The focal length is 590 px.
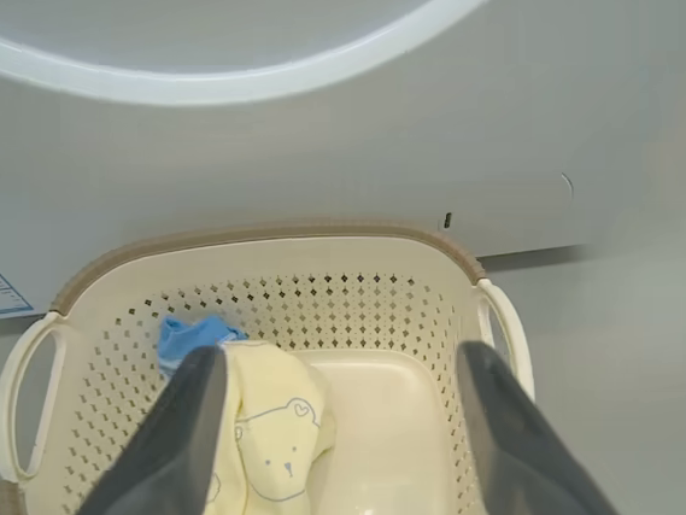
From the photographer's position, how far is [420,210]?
0.391 meters

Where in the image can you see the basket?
(403, 316)

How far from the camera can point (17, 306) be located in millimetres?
452

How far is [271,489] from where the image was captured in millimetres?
304

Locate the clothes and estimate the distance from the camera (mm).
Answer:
(270, 448), 313 mm

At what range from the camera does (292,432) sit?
0.319 m

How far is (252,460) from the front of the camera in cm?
31.1
